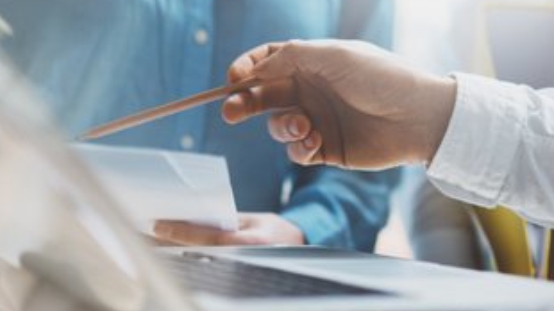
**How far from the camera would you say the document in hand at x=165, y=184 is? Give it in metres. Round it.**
around 1.41 metres

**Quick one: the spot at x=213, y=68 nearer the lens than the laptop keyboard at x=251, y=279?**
no

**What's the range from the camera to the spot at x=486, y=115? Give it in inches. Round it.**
around 56 inches

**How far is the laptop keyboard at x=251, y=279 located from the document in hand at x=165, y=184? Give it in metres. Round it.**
around 0.32 metres

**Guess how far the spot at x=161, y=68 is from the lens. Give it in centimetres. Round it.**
around 187 centimetres

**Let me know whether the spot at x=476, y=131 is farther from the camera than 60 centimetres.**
yes

